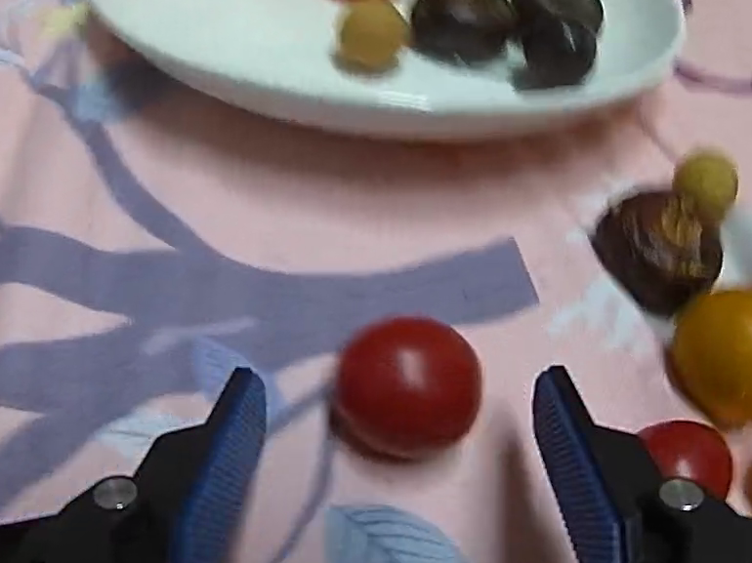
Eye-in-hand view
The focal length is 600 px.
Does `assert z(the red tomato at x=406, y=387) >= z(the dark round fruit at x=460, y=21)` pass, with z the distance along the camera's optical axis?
no
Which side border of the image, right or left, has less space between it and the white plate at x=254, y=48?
left
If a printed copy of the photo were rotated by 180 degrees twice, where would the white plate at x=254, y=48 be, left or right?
left
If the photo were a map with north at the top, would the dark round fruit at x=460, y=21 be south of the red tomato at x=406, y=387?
no
